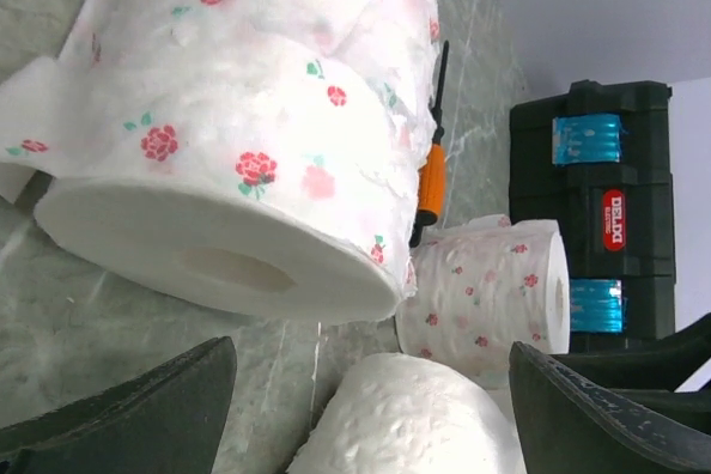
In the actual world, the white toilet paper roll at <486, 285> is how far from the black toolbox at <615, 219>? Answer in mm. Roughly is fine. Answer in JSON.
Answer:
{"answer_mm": 375}
